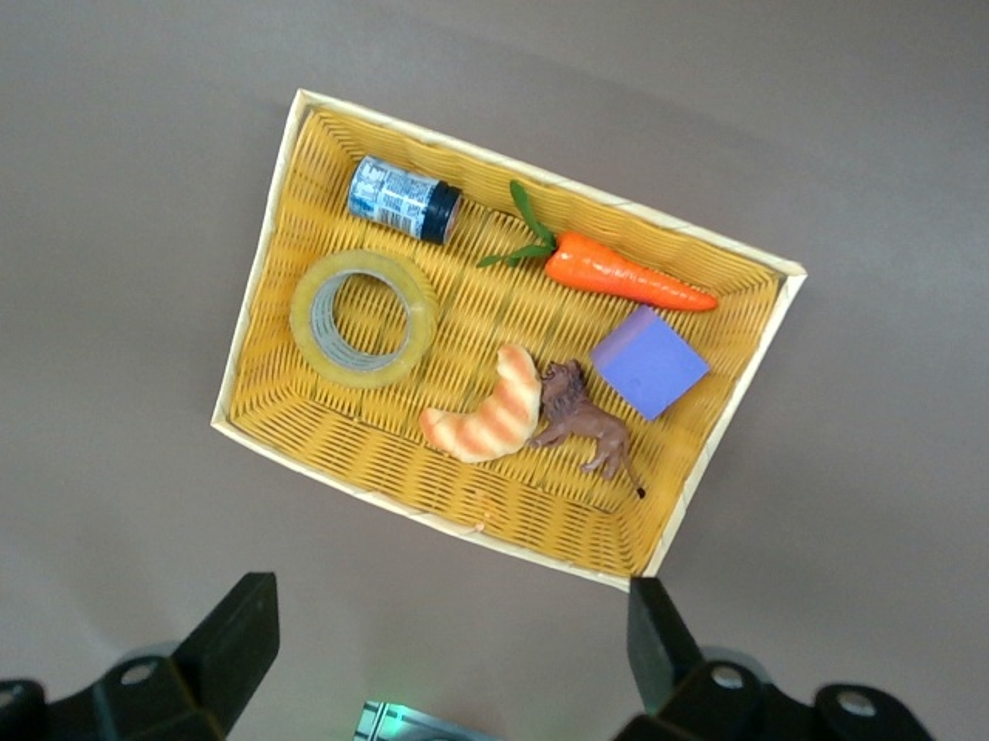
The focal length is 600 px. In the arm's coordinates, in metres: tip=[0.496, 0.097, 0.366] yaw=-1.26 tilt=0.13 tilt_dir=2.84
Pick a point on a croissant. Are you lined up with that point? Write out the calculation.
Croissant: at (496, 431)
Spot straight below the gripper: (512, 353)
Gap right in the image ≈ -0.013 m
Gap up in the image ≈ -0.063 m
Image right, in the arm's axes = (cos(yaw), sin(yaw)) = (cos(-1.26), sin(-1.26)) = (0.306, -0.952)
Image up, in the arm's axes = (-sin(yaw), cos(yaw)) = (0.952, 0.306)
Move = gap right × image right + gap up × image up = -0.013 × (0.306, -0.952) + (-0.063) × (0.952, 0.306) = (-0.064, -0.007) m
Target = tip + move = (0.496, 0.097) + (-0.064, -0.007) = (0.432, 0.090) m
Distance to move = √((-0.064)² + (-0.007)²) = 0.064 m
Lined up (within 0.02 m)? 0.064 ≥ 0.02, so no
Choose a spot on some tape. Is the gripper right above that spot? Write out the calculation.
Tape: at (337, 362)
Spot straight below the gripper: (512, 353)
Gap right in the image ≈ -0.141 m
Gap up in the image ≈ -0.003 m
Image right, in the arm's axes = (cos(yaw), sin(yaw)) = (cos(-1.26), sin(-1.26)) = (0.306, -0.952)
Image up, in the arm's axes = (-sin(yaw), cos(yaw)) = (0.952, 0.306)
Move = gap right × image right + gap up × image up = -0.141 × (0.306, -0.952) + (-0.003) × (0.952, 0.306) = (-0.046, 0.133) m
Target = tip + move = (0.496, 0.097) + (-0.046, 0.133) = (0.450, 0.230) m
Distance to move = √((-0.046)² + 0.133²) = 0.141 m
Lined up (within 0.02 m)? 0.141 ≥ 0.02, so no
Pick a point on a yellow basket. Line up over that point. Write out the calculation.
Yellow basket: at (527, 505)
Spot straight below the gripper: (512, 353)
Gap right in the image ≈ 0.013 m
Gap up in the image ≈ -0.136 m
Image right, in the arm's axes = (cos(yaw), sin(yaw)) = (cos(-1.26), sin(-1.26)) = (0.306, -0.952)
Image up, in the arm's axes = (-sin(yaw), cos(yaw)) = (0.952, 0.306)
Move = gap right × image right + gap up × image up = 0.013 × (0.306, -0.952) + (-0.136) × (0.952, 0.306) = (-0.125, -0.054) m
Target = tip + move = (0.496, 0.097) + (-0.125, -0.054) = (0.371, 0.043) m
Distance to move = √((-0.125)² + (-0.054)²) = 0.136 m
Lined up to begin with (within 0.02 m)? 0.136 ≥ 0.02, so no
